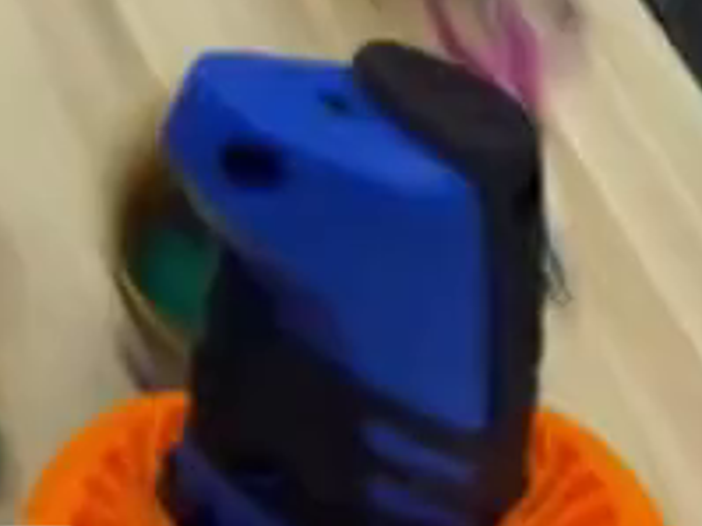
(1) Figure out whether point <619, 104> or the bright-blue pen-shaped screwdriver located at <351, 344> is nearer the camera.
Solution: The bright-blue pen-shaped screwdriver located at <351, 344>.
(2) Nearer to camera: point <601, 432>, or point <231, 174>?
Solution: Point <231, 174>.
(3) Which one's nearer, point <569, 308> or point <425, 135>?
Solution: Point <425, 135>.
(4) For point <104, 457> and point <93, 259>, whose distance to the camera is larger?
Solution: Point <93, 259>.
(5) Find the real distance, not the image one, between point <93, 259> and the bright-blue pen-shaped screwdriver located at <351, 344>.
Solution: ~433 millimeters.
